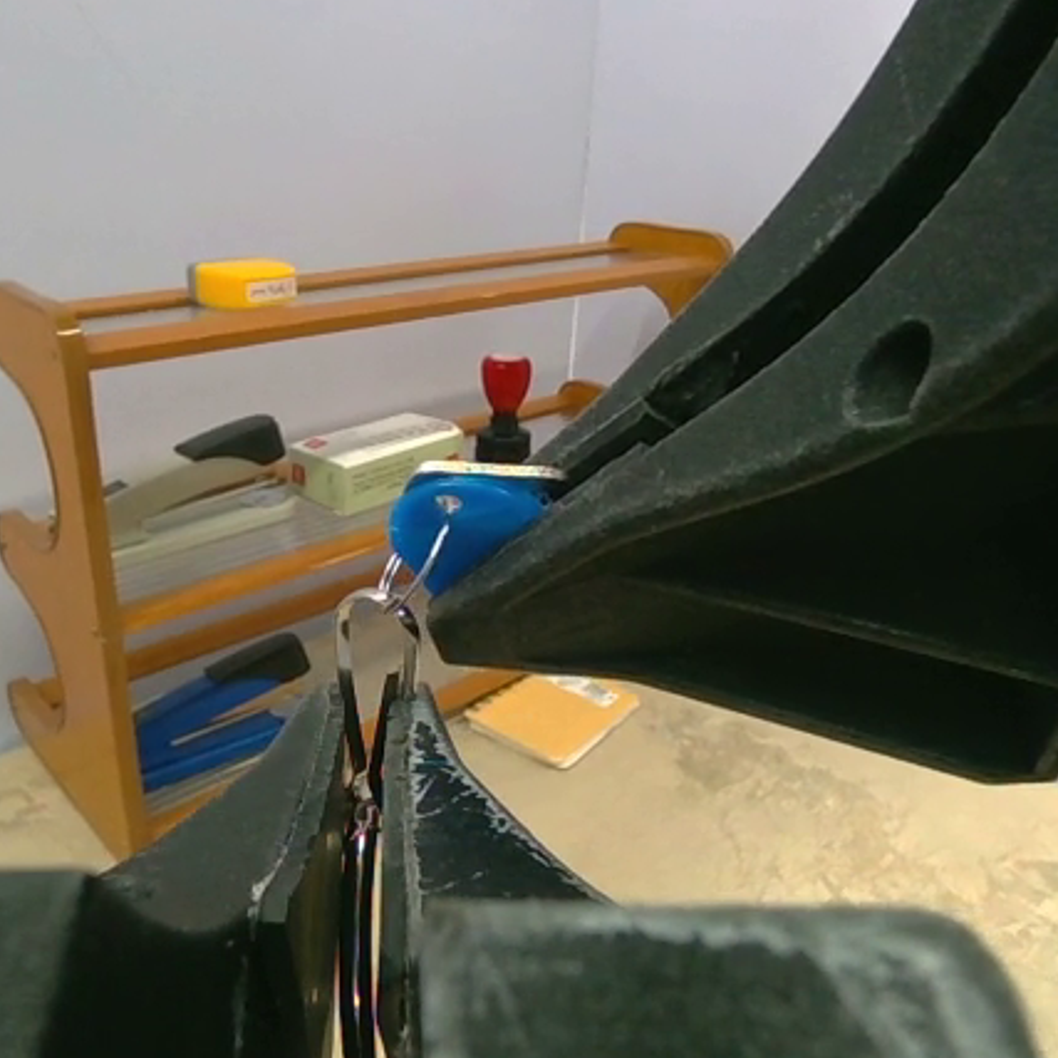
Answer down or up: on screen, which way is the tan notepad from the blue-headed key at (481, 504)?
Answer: Down.
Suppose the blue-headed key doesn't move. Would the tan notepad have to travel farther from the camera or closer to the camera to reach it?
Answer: Closer.
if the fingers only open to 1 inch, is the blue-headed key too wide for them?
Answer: No.
